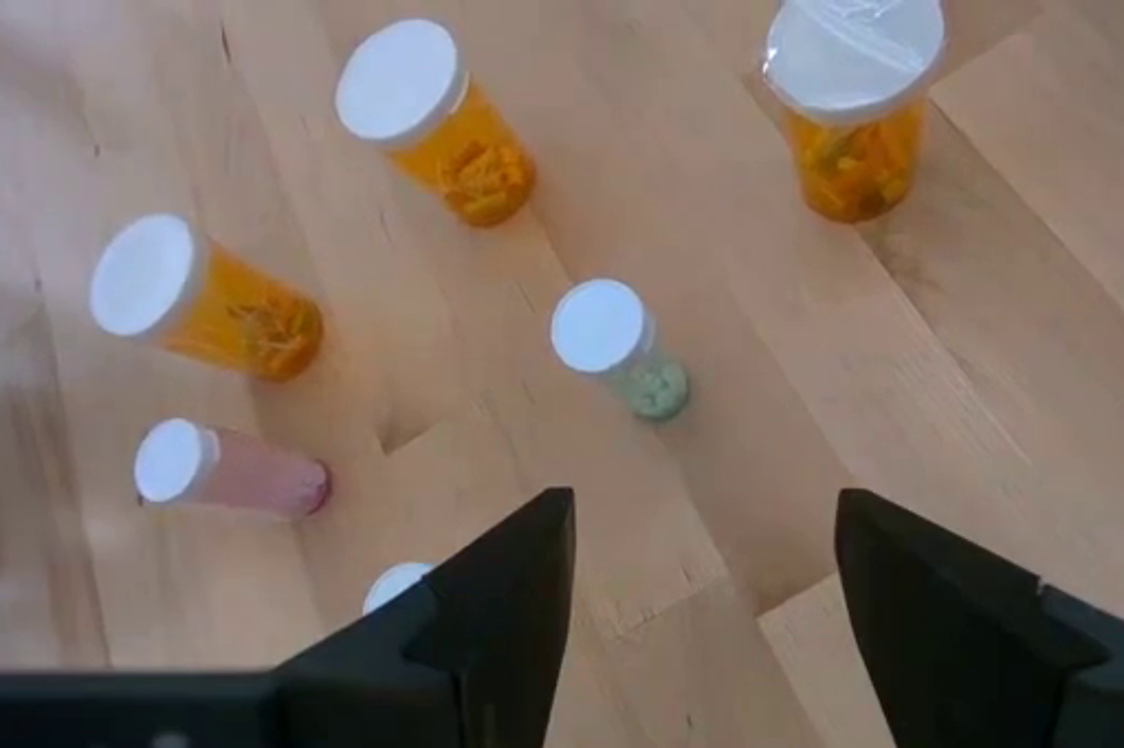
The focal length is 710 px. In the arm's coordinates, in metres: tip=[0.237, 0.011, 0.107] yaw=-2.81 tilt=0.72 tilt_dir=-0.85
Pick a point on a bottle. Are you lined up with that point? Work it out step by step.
Bottle: pixel (603, 322)
Where the gripper would land if lowered vertically: (799, 563)
Offset right in the image ~ -0.039 m
Offset up in the image ~ 0.059 m
Image right, in the arm's axes = (cos(yaw), sin(yaw)) = (cos(-2.81), sin(-2.81)) = (-0.946, -0.326)
Image up, in the arm's axes = (-sin(yaw), cos(yaw)) = (0.326, -0.946)
Move = offset right * image right + offset up * image up = -0.039 * (-0.946, -0.326) + 0.059 * (0.326, -0.946) = (0.056, -0.043) m
New position = tip + move = (0.237, 0.011) + (0.056, -0.043) = (0.293, -0.032) m
Length of the move = sqrt(0.056**2 + (-0.043)**2) = 0.071 m
Lined up (within 0.02 m)? 0.071 >= 0.02, so no
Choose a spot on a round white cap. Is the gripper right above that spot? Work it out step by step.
Round white cap: pixel (177, 454)
Where the gripper would land if lowered vertically: (799, 563)
Offset right in the image ~ -0.179 m
Offset up in the image ~ 0.032 m
Image right, in the arm's axes = (cos(yaw), sin(yaw)) = (cos(-2.81), sin(-2.81)) = (-0.946, -0.326)
Image up, in the arm's axes = (-sin(yaw), cos(yaw)) = (0.326, -0.946)
Move = offset right * image right + offset up * image up = -0.179 * (-0.946, -0.326) + 0.032 * (0.326, -0.946) = (0.180, 0.028) m
New position = tip + move = (0.237, 0.011) + (0.180, 0.028) = (0.417, 0.039) m
Length of the move = sqrt(0.180**2 + 0.028**2) = 0.182 m
Lined up (within 0.02 m)? 0.182 >= 0.02, so no
